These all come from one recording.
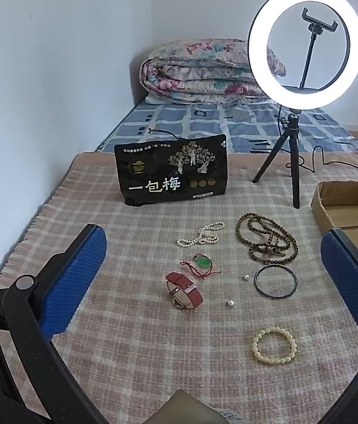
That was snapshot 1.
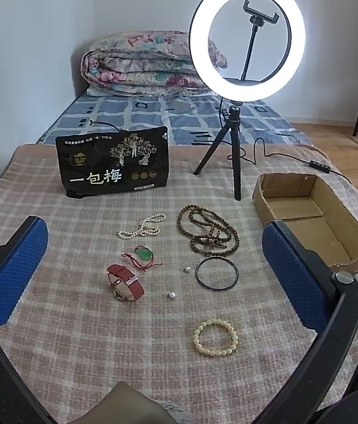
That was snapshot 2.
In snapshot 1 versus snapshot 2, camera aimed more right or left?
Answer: left
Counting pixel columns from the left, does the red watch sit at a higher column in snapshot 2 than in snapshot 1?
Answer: no
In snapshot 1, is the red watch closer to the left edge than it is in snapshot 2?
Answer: no
